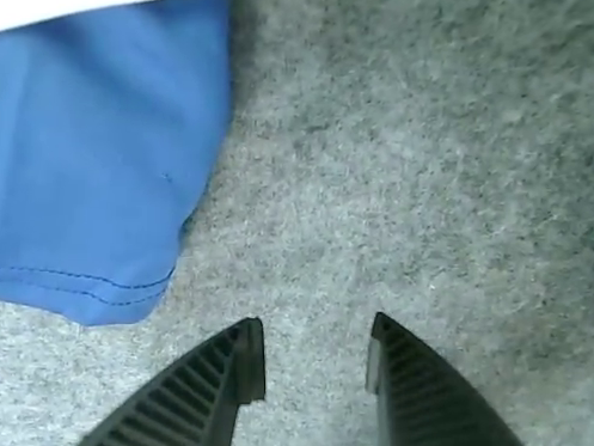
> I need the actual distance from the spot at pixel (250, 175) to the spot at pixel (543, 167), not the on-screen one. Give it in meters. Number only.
0.096
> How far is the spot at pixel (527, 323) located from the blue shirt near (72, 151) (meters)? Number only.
0.173
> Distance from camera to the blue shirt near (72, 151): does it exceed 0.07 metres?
yes
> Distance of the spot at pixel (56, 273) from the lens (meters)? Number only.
0.147
